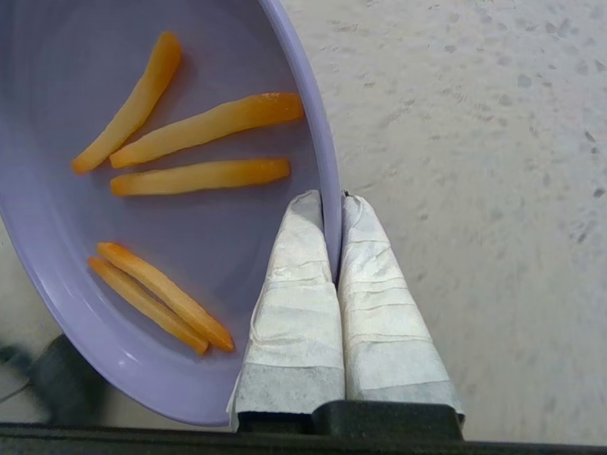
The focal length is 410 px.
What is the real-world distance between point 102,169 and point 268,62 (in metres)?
0.10

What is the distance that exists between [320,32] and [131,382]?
180 mm

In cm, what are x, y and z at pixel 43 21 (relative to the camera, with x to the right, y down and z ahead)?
(-11.1, -8.8, 16.9)

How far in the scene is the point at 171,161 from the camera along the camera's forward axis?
0.553ft

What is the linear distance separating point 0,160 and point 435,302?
0.22m

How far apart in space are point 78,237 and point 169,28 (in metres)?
0.11

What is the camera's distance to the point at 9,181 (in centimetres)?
19.4

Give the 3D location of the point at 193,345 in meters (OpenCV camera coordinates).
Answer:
(-0.048, 0.052, 0.176)

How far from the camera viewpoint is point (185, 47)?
151 mm

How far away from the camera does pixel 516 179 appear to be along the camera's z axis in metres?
0.17

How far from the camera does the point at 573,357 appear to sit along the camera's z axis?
173 mm

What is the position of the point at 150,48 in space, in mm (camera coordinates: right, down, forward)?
(-61, -71, 159)

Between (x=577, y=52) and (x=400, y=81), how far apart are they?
66 mm

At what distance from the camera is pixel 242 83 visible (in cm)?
14.3

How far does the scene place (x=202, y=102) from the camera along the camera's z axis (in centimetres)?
15.5

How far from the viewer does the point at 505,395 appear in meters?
0.18

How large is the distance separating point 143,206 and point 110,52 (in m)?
0.07

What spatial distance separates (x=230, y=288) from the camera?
17.2 centimetres
